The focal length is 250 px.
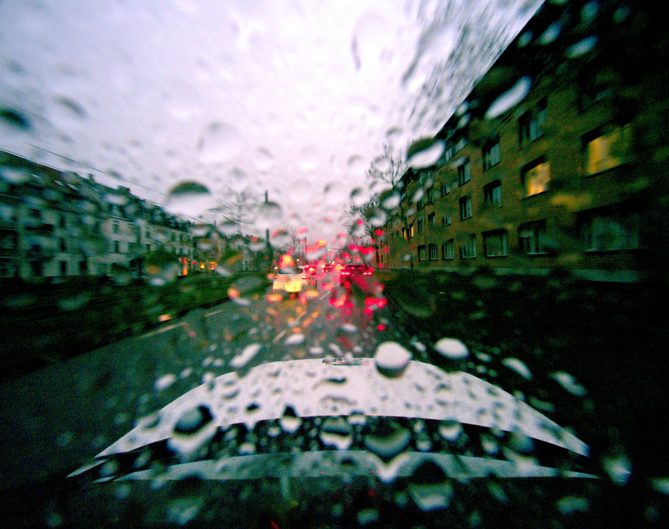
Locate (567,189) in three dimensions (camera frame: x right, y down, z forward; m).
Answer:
(11.65, -3.67, 12.74)

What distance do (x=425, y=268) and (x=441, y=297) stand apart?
2438 cm

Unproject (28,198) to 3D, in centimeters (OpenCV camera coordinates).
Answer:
(-3918, -804, 3152)

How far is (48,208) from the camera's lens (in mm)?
33629

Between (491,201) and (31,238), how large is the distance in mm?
52539

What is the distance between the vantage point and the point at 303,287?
11.4 meters

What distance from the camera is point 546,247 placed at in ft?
54.4

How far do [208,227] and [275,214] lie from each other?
586 centimetres

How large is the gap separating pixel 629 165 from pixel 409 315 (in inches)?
202

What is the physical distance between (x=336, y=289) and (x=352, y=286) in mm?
896

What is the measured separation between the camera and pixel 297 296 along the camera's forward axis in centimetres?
1130

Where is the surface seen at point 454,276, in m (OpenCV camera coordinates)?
(8.69, 0.99, 18.79)

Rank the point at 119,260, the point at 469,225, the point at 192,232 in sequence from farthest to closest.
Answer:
the point at 119,260 → the point at 469,225 → the point at 192,232

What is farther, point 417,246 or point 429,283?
point 417,246

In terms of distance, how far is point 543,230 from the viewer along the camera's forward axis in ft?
48.5

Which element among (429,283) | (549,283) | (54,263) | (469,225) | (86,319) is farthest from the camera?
(54,263)

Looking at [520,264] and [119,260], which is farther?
[119,260]

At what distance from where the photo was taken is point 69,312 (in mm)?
9292

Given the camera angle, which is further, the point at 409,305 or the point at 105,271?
the point at 105,271

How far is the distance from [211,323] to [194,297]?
544 centimetres

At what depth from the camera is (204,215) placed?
1983 centimetres

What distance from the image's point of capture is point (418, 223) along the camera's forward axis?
34549mm

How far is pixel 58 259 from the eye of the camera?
3497cm
